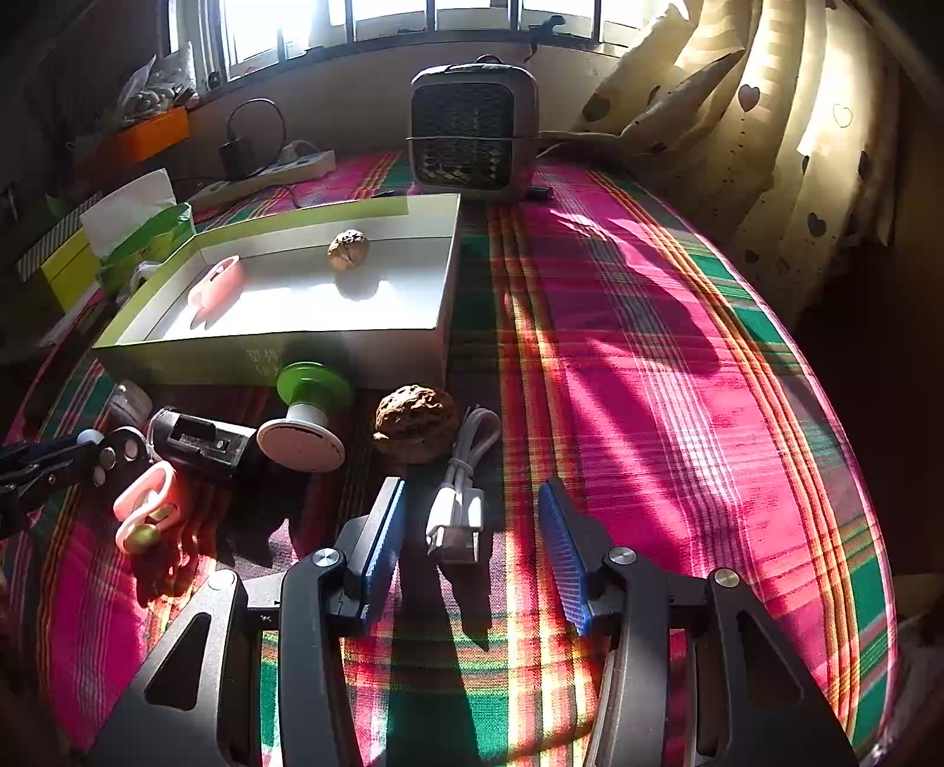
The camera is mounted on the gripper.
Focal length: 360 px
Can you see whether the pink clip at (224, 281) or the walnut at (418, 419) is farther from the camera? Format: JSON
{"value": "pink clip"}

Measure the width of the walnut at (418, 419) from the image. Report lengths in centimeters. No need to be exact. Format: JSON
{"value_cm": 3}

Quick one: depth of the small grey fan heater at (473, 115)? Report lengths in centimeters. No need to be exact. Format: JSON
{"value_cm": 23}

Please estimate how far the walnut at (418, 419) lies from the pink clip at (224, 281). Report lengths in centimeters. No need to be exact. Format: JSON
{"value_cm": 20}

